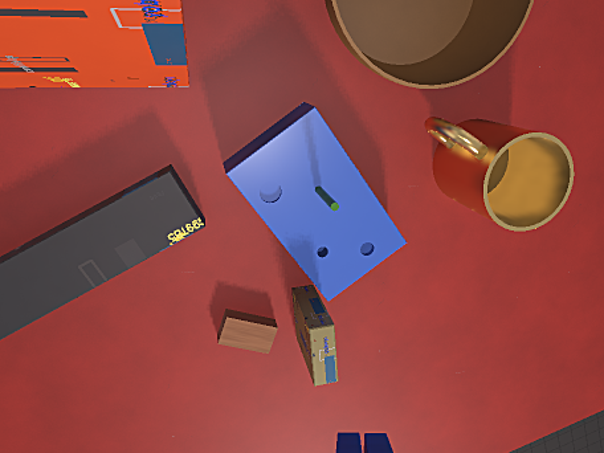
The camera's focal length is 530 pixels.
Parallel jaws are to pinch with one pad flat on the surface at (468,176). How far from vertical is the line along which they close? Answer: ~90 degrees
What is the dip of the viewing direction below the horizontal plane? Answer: ~69 degrees
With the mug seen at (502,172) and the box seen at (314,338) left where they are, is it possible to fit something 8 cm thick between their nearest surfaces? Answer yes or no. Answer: yes
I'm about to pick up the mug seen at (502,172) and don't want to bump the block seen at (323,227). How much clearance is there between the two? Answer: ~5 cm
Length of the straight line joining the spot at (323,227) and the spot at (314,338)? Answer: ~8 cm
